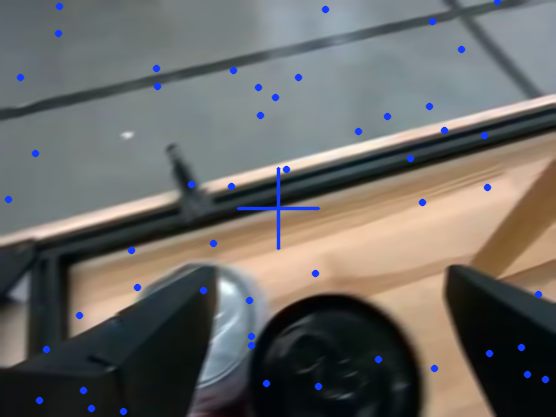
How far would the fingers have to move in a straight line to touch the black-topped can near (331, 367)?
1.6 inches
